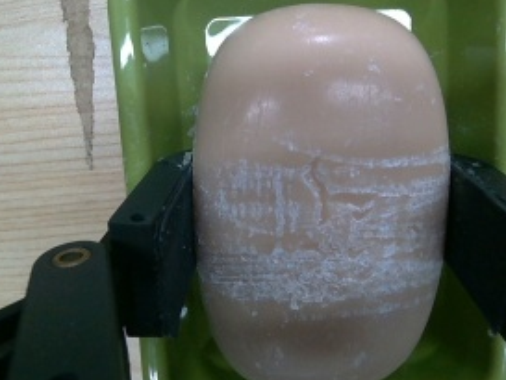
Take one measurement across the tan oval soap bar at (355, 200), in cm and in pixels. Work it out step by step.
True span ≈ 5.3 cm
Edge pixels: (195, 200), (445, 200)
Span in the image = 445 − 195 = 250 px
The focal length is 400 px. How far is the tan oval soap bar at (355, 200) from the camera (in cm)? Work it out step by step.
Depth = focal length × true span / span in the image = 400 × 5.3 / 250 = 8.5 cm
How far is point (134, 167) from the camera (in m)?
0.087
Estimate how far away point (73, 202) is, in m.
0.130
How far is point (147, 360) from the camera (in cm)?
9.3
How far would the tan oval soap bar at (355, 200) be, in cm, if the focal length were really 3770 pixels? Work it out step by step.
Depth = focal length × true span / span in the image = 3770 × 5.3 / 250 = 79.9 cm
